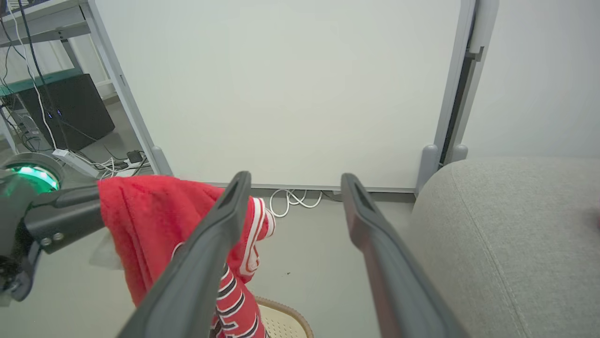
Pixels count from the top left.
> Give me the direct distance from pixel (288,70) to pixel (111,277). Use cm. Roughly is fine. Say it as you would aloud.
eighty centimetres
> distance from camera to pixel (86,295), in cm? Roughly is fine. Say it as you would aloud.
sixty-two centimetres
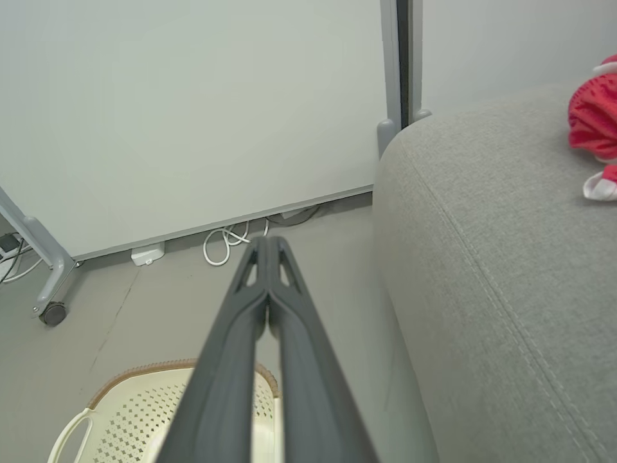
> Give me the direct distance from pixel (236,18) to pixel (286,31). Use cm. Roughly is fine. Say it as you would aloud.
nine centimetres
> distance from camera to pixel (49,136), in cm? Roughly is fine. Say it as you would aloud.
sixty-two centimetres
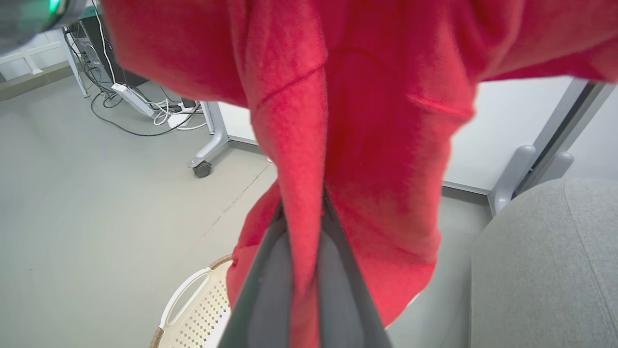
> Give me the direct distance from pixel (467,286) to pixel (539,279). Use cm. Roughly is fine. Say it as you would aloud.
thirty-two centimetres
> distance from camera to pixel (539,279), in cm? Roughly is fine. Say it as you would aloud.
twenty-six centimetres
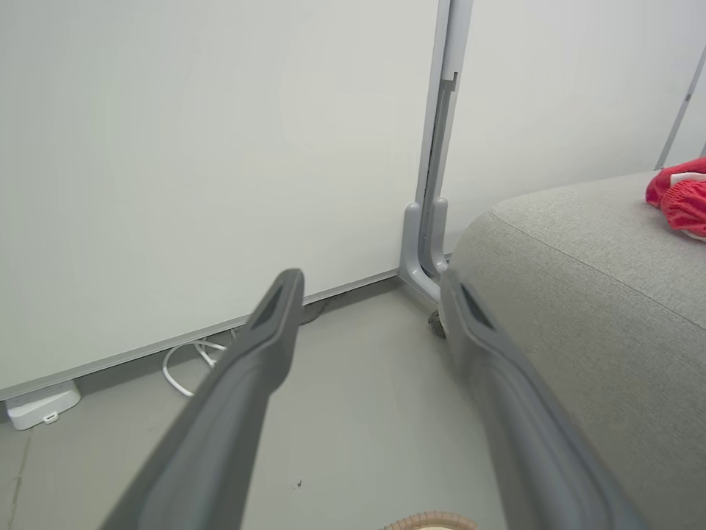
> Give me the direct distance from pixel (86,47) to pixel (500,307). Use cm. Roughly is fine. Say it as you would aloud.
fifty-nine centimetres
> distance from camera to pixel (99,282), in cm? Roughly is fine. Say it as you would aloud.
fifty-four centimetres
